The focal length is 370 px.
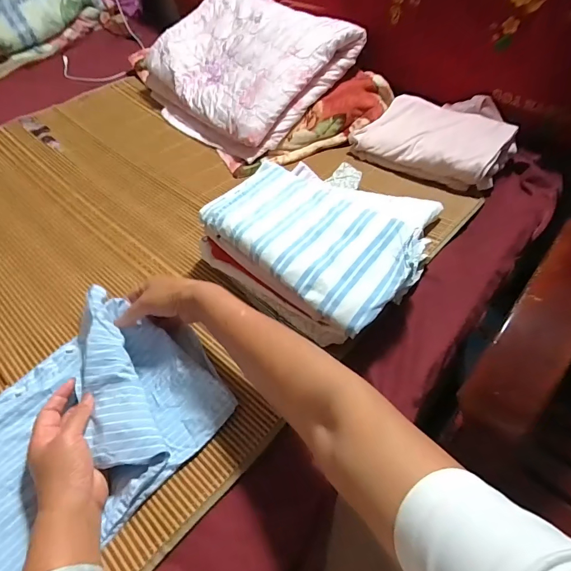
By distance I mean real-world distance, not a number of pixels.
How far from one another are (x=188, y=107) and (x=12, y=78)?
1.962 feet

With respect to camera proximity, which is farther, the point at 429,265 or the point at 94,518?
the point at 429,265

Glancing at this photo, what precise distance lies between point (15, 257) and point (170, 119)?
1.624ft

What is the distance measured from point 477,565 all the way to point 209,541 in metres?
0.277

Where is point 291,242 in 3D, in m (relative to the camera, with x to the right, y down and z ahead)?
(0.008, -0.060, 0.521)

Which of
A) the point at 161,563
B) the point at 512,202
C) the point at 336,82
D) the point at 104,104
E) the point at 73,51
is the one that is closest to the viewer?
the point at 161,563

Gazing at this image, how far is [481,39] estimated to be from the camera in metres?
0.727

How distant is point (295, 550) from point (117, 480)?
8.21 inches

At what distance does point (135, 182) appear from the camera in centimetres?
79.0

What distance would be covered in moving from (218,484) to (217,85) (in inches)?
32.53

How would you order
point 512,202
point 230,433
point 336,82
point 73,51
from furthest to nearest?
1. point 73,51
2. point 336,82
3. point 512,202
4. point 230,433

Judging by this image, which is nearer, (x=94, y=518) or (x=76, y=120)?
(x=94, y=518)

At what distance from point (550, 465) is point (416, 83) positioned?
76.5cm

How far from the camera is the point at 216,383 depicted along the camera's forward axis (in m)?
0.461

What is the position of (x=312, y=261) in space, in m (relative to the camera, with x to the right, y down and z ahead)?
(0.036, -0.032, 0.498)

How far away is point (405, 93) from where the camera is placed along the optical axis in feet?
2.752

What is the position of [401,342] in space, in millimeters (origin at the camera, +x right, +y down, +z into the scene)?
(161, 79, 519)

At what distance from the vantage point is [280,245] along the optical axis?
0.517 meters

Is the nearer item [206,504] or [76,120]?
[206,504]

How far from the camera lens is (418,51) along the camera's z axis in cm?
80.3

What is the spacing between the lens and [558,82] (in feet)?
2.312

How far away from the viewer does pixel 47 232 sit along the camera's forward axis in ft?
2.299

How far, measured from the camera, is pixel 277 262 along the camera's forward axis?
1.651 feet
